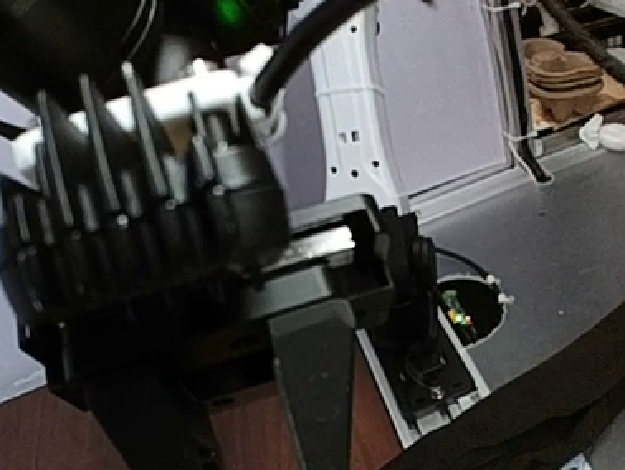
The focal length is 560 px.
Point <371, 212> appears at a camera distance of 5.6in.
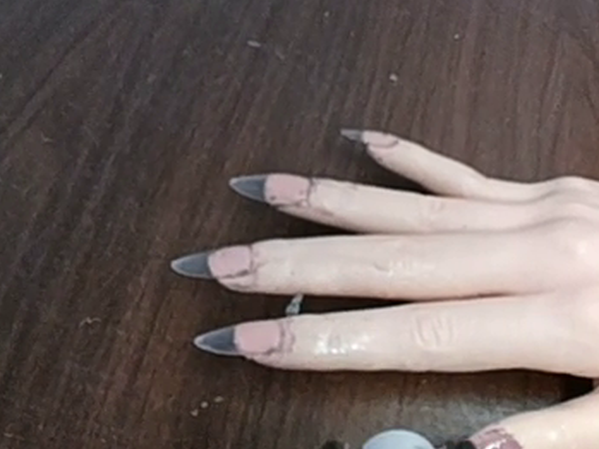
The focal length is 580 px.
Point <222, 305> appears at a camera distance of 6.2in.
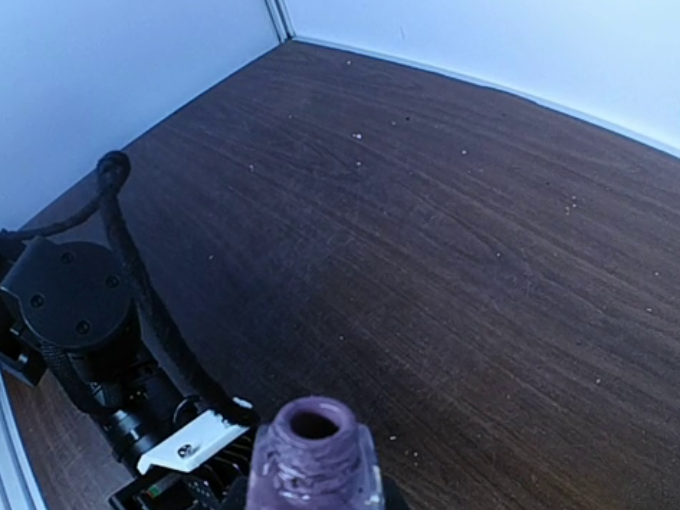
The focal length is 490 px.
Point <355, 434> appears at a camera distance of 3.0in.
